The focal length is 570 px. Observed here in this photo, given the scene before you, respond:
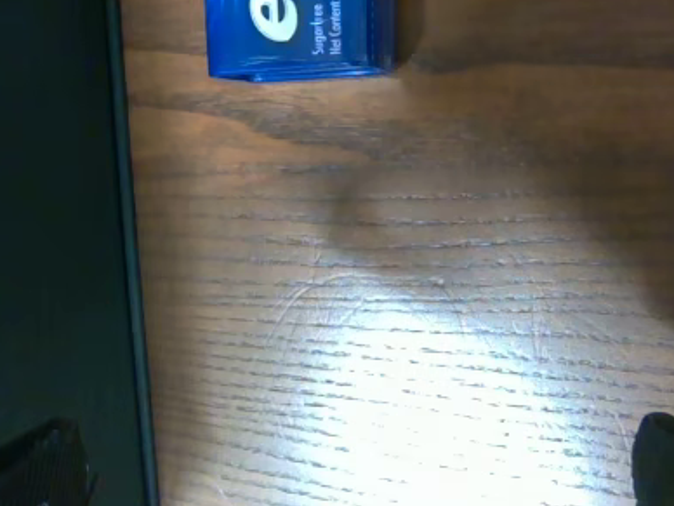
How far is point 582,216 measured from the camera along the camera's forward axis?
0.119 metres

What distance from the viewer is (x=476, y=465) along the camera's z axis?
0.455 ft

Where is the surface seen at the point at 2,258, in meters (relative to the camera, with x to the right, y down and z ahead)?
(-0.076, 0.001, 0.130)

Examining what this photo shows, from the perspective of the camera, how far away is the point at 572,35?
0.375ft

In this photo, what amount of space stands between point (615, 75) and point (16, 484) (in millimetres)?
127

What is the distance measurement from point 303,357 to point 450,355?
4.0cm

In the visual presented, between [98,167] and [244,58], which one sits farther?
[98,167]

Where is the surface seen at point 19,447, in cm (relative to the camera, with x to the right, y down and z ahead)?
(-4.6, 2.8, 8.3)

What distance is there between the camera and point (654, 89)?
0.362 feet

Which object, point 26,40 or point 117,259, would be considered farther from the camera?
point 117,259

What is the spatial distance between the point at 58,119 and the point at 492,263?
0.111 m

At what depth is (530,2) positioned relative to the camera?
0.116 metres

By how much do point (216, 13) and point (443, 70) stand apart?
0.051 m

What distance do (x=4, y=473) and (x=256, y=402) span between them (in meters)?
0.088

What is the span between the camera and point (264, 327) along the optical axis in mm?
155

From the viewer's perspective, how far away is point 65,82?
142mm

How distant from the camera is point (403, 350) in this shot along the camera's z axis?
141 millimetres

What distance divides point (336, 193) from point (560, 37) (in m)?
0.061

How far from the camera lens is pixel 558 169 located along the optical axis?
120mm

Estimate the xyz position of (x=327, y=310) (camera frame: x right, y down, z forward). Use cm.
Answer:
(-0.2, 1.5, 14.7)

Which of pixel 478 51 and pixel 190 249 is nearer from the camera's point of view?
pixel 478 51
